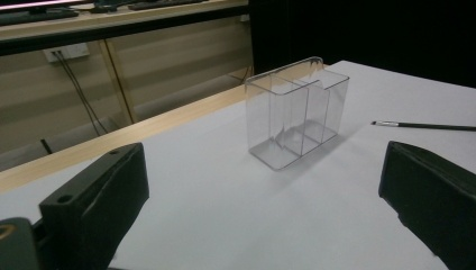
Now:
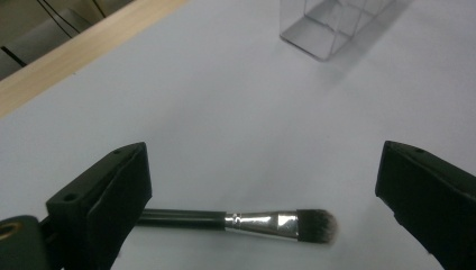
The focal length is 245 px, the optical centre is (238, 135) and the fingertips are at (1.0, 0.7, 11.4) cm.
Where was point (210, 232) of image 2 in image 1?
out of view
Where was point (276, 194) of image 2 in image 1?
out of view
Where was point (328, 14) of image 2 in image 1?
[285, 139]
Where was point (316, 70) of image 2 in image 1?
[270, 176]
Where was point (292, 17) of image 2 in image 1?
[259, 139]
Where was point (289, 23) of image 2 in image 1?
[256, 142]
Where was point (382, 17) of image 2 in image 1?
[326, 145]
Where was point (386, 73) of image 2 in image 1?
[323, 184]
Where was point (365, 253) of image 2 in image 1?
out of view
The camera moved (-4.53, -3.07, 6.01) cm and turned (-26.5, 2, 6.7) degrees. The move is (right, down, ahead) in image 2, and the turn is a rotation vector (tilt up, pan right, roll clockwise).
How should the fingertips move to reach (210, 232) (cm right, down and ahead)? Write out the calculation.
Match in image 1: out of view, so can't triangulate
Estimated depth: about 16.4 cm
Right of the camera = (x - centre x) * depth / focal length = (210 - 238) * 16.4 / 245 = -1.9 cm
Down from the camera = (y - centre y) * depth / focal length = (232 - 135) * 16.4 / 245 = 6.5 cm
Offset = (right, down, depth) - fingertips = (-1.9, 6.5, 16.4) - (1.0, 0.7, 11.4) = (-2.9, 5.8, 5.0) cm
Between the fingers? no
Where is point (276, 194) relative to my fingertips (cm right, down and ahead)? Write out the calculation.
Match in image 1: out of view, so can't triangulate
Estimated depth: about 17.2 cm
Right of the camera = (x - centre x) * depth / focal length = (276 - 238) * 17.2 / 245 = 2.7 cm
Down from the camera = (y - centre y) * depth / focal length = (194 - 135) * 17.2 / 245 = 4.1 cm
Offset = (right, down, depth) - fingertips = (2.7, 4.1, 17.2) - (1.0, 0.7, 11.4) = (1.7, 3.4, 5.8) cm
Between the fingers? no
